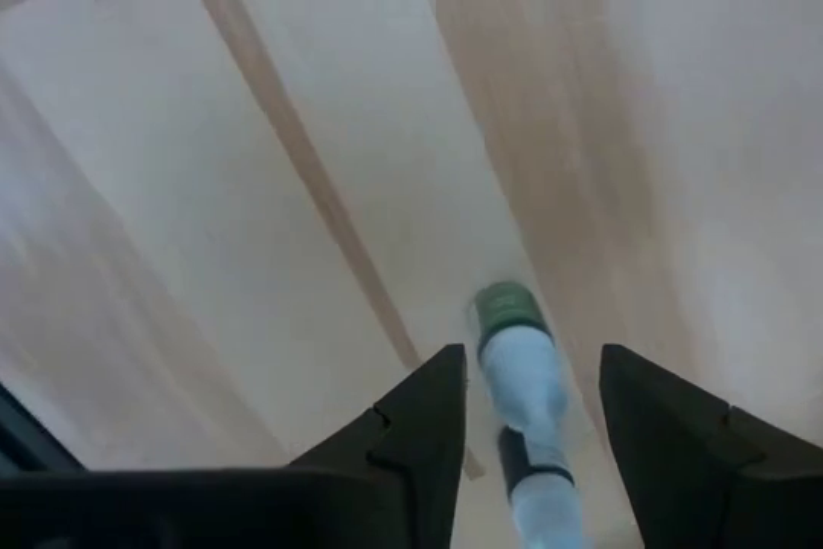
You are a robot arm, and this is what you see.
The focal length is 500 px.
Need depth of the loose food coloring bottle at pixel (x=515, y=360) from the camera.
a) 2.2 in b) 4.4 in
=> b)
